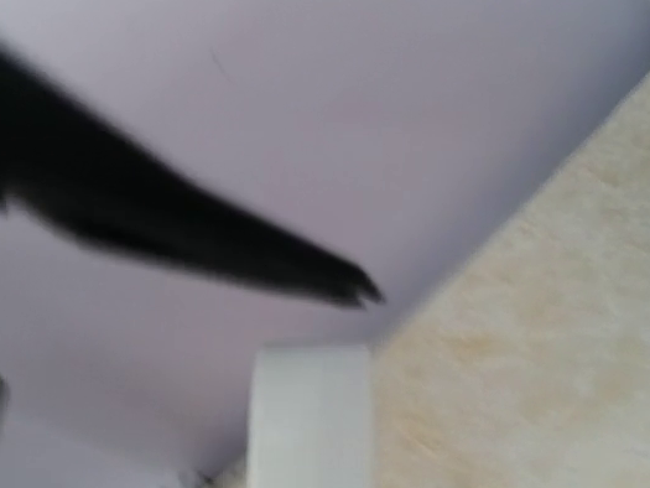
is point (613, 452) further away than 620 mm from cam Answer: No
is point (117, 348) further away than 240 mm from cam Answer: Yes
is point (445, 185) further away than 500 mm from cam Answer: Yes
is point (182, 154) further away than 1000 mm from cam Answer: No
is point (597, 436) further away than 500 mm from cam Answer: No
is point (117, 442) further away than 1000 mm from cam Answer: No
